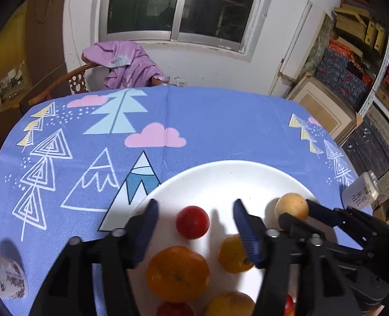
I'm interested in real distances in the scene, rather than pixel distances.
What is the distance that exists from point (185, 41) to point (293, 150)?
108.6 centimetres

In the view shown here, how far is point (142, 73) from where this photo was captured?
0.62 m

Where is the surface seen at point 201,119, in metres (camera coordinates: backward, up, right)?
(-0.260, 0.065, 0.012)

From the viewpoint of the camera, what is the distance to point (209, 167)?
15.8 centimetres

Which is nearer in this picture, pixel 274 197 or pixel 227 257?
pixel 227 257

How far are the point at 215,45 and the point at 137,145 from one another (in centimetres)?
115.6

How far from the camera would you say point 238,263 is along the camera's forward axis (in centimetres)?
9.7

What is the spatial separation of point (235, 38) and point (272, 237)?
1.34m

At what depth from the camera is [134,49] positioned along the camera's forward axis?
60.2 cm

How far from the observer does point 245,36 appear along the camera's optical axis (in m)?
0.91

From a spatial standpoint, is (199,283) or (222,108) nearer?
(199,283)

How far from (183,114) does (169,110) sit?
2.7cm

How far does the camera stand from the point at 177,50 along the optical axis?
34.78 inches

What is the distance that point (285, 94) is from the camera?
122.2cm

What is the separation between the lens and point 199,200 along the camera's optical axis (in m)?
0.15

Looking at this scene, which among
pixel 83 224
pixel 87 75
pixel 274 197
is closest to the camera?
pixel 83 224

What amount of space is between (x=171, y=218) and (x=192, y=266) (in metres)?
0.05

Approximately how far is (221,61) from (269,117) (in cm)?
89.7

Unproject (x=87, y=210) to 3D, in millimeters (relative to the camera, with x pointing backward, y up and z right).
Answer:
(-136, -56, -117)

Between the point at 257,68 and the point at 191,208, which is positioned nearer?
the point at 191,208

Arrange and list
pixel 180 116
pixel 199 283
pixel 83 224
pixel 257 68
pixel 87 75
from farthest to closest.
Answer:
pixel 257 68 > pixel 87 75 > pixel 180 116 > pixel 83 224 > pixel 199 283

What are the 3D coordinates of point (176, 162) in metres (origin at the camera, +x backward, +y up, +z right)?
(-0.200, -0.005, -0.023)

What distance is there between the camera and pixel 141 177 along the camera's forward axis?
6.96 inches
